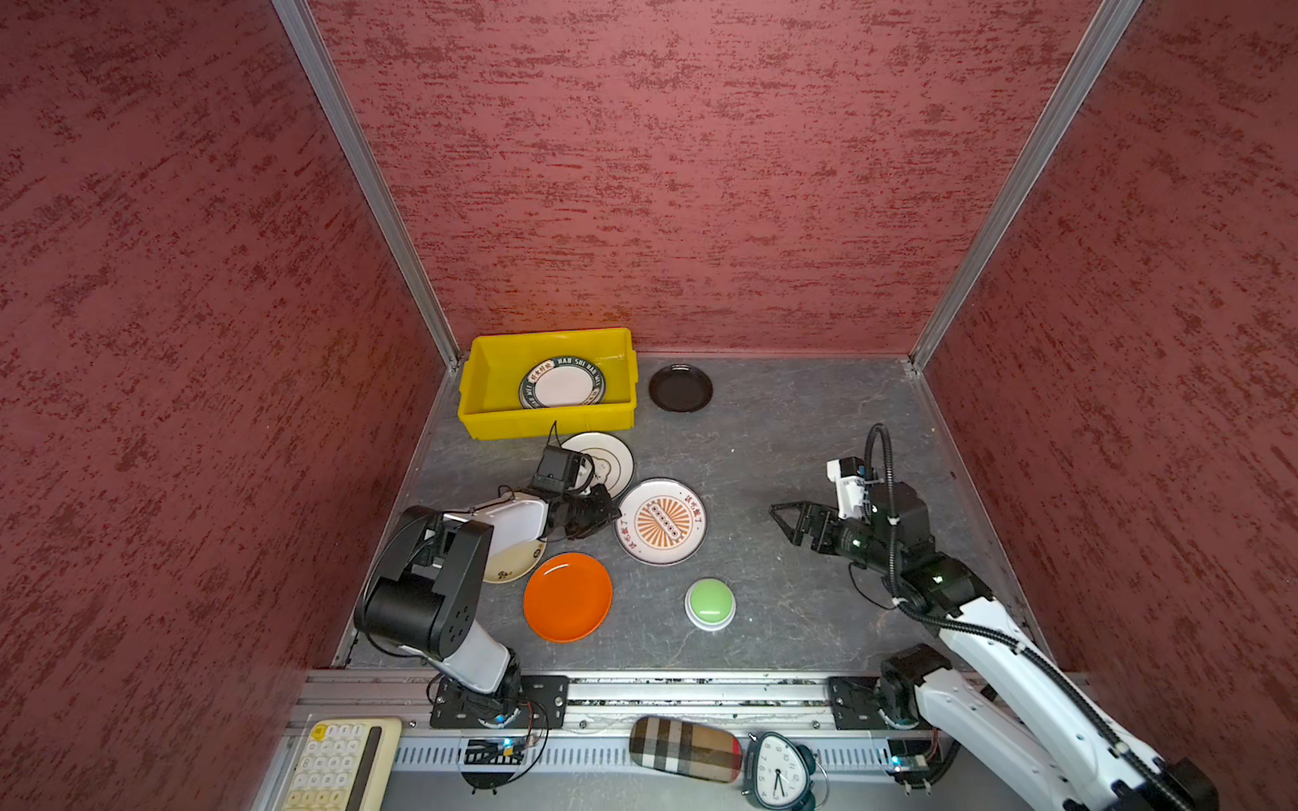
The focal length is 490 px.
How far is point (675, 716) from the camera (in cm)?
74.5
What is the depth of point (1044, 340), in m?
0.88
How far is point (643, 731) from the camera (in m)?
0.70
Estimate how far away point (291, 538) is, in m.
0.74
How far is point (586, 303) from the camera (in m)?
1.16
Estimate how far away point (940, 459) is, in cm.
106.5
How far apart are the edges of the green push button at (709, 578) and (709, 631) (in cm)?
8.8
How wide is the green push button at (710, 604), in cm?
9.1
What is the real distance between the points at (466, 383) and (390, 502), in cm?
29.1
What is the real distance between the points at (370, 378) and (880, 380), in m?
1.13
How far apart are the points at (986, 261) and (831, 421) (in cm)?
46.5
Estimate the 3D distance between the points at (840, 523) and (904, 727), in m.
0.32
